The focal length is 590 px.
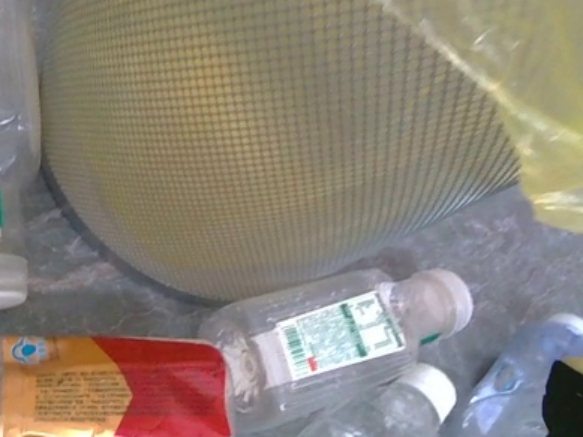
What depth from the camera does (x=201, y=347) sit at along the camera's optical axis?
0.258 m

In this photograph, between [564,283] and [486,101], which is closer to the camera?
[486,101]

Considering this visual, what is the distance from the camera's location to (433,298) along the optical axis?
1.154ft

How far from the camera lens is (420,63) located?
0.139m

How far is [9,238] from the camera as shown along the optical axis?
0.249 m

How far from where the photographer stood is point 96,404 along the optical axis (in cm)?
22.1

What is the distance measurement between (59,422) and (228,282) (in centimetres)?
10.4

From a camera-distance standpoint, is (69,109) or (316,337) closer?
(69,109)

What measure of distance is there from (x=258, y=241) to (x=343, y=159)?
73mm

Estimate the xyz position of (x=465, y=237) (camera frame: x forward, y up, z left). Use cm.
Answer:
(46.0, -1.3, -13.1)

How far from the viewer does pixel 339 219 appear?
227 millimetres

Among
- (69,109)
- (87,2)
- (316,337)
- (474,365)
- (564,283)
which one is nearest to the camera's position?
(87,2)

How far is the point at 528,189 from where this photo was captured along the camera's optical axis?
0.160m

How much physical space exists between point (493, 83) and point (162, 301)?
0.227 metres

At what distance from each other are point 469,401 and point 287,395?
0.175m

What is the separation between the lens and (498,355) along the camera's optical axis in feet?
1.389

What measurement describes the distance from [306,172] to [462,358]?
0.255 metres

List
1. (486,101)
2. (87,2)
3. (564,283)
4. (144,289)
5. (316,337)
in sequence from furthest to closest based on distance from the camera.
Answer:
(564,283)
(144,289)
(316,337)
(87,2)
(486,101)

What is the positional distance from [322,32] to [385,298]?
19.7 cm

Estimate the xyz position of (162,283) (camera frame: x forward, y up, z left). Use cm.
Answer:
(30.0, -3.3, 6.6)

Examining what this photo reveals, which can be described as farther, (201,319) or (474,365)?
(474,365)

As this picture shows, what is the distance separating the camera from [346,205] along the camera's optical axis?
0.216m

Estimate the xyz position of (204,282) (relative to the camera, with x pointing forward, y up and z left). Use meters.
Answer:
(0.291, -0.031, 0.043)
